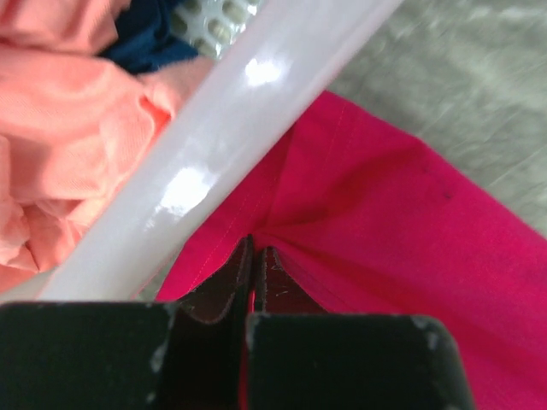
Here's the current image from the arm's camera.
In this image, the depth of the point at (546, 259) is roughly 14.3 cm.
The depth of the point at (487, 283) is 14.9 cm.
The distance from the camera to the point at (284, 198) is 15.8 cm.
The distance between the camera and the point at (52, 21) comes out to 9.7 cm.
